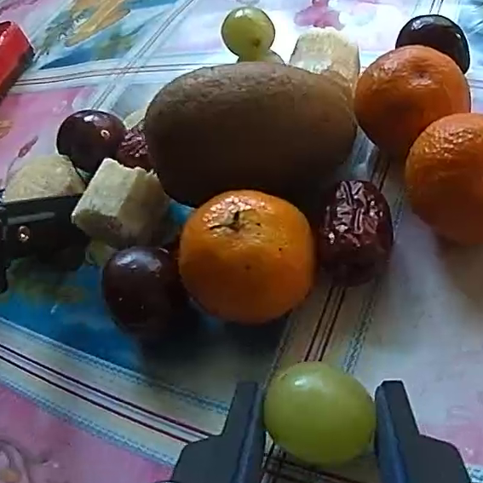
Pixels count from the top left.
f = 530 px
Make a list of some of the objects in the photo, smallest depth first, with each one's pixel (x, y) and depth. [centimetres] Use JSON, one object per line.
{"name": "dark purple grape", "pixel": [143, 292], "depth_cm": 13.5}
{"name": "dried red date", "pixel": [355, 235], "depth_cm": 13.5}
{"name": "dark purple grape", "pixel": [439, 32], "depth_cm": 17.2}
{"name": "dried red date", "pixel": [133, 151], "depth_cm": 17.4}
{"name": "dark purple grape", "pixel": [87, 138], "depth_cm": 17.8}

